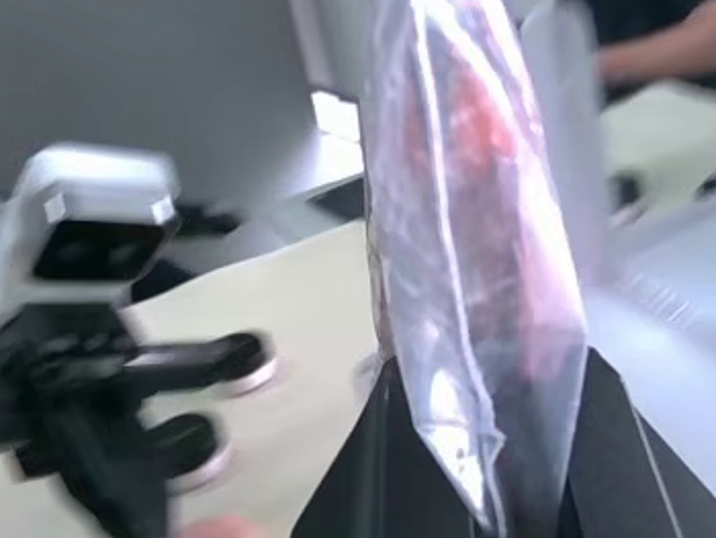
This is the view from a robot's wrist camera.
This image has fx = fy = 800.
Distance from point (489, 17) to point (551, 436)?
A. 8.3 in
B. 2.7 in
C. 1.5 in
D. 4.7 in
C.
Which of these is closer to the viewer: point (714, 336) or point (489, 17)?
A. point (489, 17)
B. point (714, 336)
A.
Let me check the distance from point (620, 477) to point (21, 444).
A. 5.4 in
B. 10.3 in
B.
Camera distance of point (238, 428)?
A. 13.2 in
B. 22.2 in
B.
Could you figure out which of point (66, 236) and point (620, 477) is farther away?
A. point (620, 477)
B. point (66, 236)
B.
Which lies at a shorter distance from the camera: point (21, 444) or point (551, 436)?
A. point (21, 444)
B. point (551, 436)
B.
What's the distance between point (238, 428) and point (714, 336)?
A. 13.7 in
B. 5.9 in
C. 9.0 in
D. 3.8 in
A.
